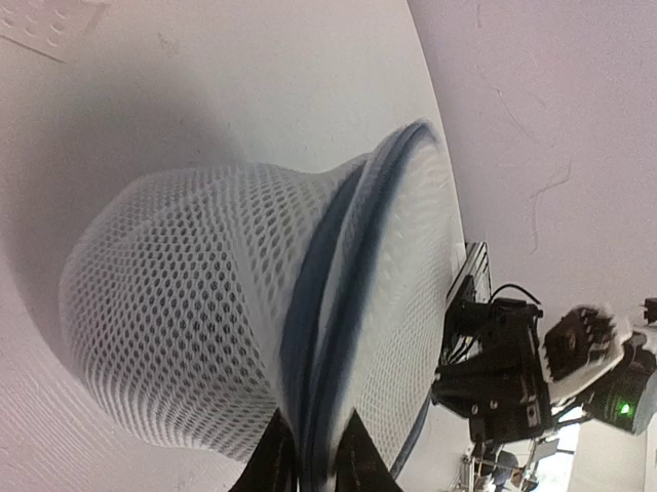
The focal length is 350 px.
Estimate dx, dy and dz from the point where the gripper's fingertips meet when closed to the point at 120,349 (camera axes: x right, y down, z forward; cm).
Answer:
(-8.0, -0.8, 3.0)

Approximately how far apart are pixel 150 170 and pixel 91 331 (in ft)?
0.35

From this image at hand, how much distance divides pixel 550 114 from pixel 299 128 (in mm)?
473

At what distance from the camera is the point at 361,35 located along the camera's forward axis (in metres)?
0.38

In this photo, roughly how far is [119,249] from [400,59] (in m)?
0.47

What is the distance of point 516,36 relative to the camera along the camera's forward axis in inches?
18.05

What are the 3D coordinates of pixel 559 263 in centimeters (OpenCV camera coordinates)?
(48.8, 4.7, 59.9)

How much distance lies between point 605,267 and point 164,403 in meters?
0.75

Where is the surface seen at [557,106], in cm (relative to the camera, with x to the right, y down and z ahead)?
(40.7, -23.1, 47.5)

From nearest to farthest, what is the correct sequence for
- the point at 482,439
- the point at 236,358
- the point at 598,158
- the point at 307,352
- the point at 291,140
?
the point at 307,352, the point at 236,358, the point at 482,439, the point at 291,140, the point at 598,158

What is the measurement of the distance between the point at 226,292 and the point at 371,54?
395mm

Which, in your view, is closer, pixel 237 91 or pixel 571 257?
pixel 237 91

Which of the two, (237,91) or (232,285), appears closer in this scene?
(232,285)

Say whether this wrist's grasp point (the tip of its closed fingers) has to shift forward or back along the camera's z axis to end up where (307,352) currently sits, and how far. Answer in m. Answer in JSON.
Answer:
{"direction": "back", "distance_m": 0.020}

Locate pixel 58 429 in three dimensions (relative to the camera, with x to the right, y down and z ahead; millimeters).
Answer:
(-153, 110, 143)

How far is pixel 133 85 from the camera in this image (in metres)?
0.19

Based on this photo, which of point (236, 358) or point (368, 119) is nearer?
point (236, 358)

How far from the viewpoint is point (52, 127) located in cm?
14.9

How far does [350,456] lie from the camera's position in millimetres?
67

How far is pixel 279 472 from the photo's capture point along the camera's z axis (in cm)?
6.3

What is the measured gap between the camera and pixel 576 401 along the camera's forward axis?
0.20 meters

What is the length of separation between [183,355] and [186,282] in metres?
0.03

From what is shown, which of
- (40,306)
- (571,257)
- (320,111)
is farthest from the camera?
(571,257)

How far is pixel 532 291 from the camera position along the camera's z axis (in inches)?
26.21

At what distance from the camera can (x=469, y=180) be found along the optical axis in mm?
642

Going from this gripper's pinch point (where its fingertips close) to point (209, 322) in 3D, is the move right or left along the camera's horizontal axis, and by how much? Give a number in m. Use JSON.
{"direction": "left", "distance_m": 0.035}

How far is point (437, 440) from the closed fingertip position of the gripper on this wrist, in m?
0.62
